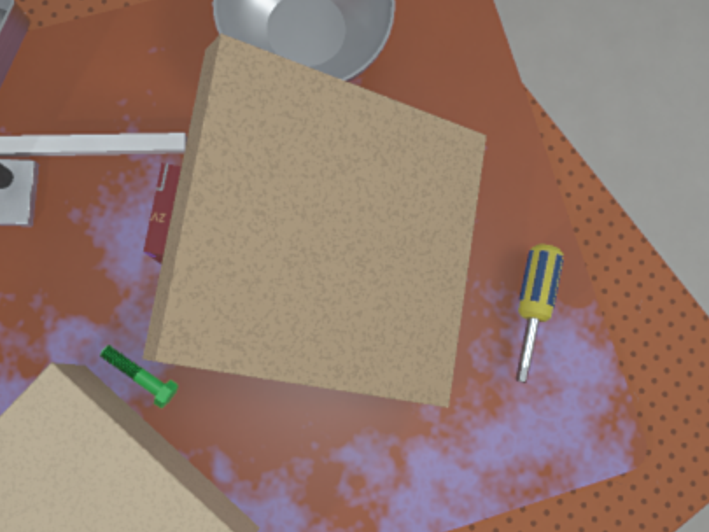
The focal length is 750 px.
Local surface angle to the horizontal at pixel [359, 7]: 35 degrees
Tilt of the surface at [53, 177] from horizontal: 0 degrees
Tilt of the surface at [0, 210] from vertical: 90 degrees
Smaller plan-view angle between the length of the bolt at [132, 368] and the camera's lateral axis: 35 degrees
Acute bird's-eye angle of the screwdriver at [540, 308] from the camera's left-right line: 77 degrees
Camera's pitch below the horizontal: 81 degrees
